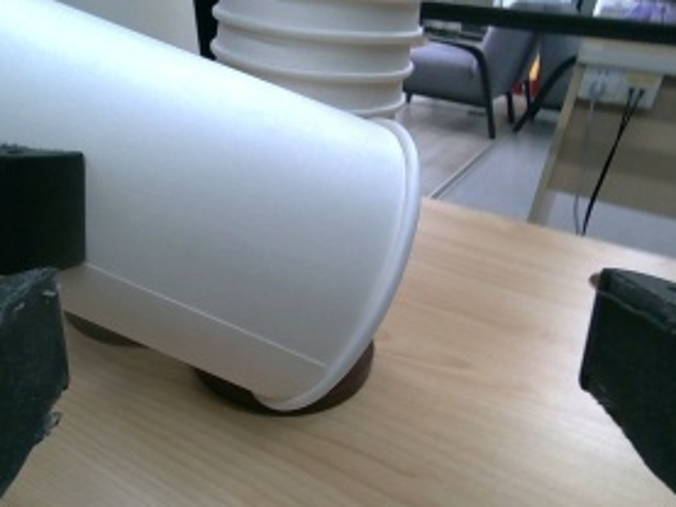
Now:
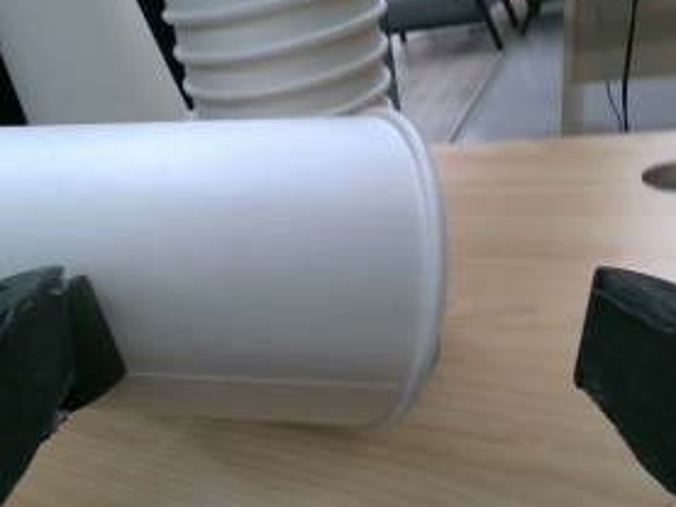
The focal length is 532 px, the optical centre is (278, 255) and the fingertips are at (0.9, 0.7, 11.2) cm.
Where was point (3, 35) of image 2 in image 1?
out of view
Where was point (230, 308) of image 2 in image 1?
[206, 232]
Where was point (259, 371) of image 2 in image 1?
[214, 305]
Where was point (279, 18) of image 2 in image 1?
[324, 5]
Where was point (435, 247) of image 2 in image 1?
[399, 250]
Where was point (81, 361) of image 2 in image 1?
[51, 233]
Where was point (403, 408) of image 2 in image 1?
[321, 390]
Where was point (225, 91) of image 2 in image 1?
[251, 58]
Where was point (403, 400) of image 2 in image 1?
[324, 380]
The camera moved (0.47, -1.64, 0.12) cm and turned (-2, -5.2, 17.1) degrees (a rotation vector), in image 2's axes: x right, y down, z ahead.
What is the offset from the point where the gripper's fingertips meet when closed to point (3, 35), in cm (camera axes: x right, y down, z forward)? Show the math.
Match in image 1: out of view, so can't triangulate
Estimated depth ≈ 24.6 cm
Right of the camera ≈ -12.8 cm
Down from the camera ≈ -10.3 cm
Offset = (right, down, depth) - fingertips = (-12.8, -10.3, 24.6) - (0.9, 0.7, 11.2) = (-13.7, -11.0, 13.4) cm
Between the fingers? no
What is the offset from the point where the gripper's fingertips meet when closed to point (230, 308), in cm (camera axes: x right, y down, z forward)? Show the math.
Match in image 1: (206, 232)
Lens distortion: small
Corrected for the turn = (206, 232) rotated by (2, 5.2, -17.1) degrees = (248, 229)
Shift in y = 229 - 308 = -79 px
Pixels from centre = 229 - 255 = -26 px
Depth = (focal length * move down - pixels from centre * move ahead) / shift = (532 * (-1.64) - (-26) * 0.12) / (-79) = (-872.48 - (-3.12)) / (-79) = -869.36 / (-79) = 11.0 cm
Right of the camera = (x - centre x) * depth / focal length = (230 - 278) * 11.0 / 532 = -1.0 cm
Down from the camera = (y - centre y) * depth / focal length = (308 - 255) * 11.0 / 532 = 1.1 cm
Offset = (right, down, depth) - fingertips = (-1.0, 1.1, 11.0) - (0.9, 0.7, 11.2) = (-1.9, 0.4, -0.2) cm
Between the fingers? yes
